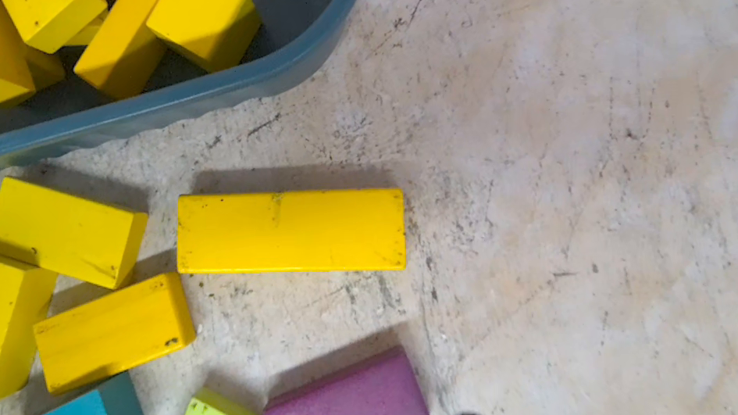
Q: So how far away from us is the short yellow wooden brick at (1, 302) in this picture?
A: 20.5 cm
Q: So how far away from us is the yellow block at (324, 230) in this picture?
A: 20.5 cm
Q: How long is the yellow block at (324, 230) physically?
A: 9.0 cm
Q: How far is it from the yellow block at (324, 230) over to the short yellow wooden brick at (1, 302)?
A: 12.9 cm
